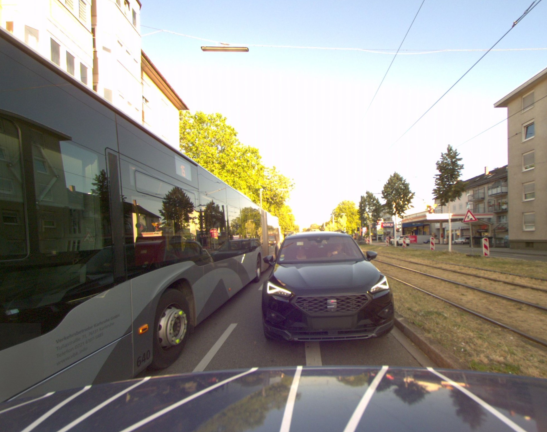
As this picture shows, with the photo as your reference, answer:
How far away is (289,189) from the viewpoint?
48518mm

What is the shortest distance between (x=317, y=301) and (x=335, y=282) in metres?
0.55

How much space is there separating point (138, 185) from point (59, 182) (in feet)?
2.77

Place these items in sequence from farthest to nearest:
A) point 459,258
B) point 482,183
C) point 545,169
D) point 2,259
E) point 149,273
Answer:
1. point 482,183
2. point 545,169
3. point 459,258
4. point 149,273
5. point 2,259

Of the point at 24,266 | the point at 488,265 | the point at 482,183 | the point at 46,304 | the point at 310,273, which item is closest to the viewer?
the point at 24,266

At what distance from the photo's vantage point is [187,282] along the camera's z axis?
11.7 ft

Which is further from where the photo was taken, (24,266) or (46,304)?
(46,304)

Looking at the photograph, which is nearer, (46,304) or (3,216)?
(3,216)

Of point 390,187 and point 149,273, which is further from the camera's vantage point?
point 390,187

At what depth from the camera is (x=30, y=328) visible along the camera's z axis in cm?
172

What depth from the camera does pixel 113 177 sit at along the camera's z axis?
245cm

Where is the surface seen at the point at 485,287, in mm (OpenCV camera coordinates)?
(6507, 2155, 6887)

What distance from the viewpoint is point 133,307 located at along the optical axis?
2512 millimetres

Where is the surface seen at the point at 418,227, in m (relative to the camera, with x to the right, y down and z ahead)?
(44.83, 3.41, 73.29)

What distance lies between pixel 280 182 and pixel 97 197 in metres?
47.7

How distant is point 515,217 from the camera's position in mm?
21623

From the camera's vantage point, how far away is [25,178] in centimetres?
186

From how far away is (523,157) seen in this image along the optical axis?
70.0 feet

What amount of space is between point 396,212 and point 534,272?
16.7m

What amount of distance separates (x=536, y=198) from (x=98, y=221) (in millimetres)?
29866

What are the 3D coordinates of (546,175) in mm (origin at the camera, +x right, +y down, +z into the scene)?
(22721, -3434, 19071)

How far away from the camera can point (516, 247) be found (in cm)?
2151

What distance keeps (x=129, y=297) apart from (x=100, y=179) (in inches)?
42.4
